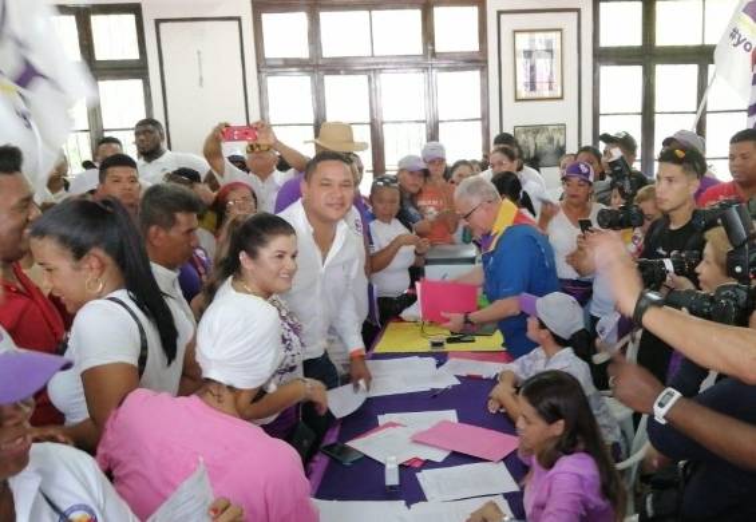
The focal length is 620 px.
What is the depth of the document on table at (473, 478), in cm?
168.5
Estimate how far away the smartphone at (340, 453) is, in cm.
185.7
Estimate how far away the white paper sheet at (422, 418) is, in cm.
208.6
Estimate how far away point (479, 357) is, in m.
2.701
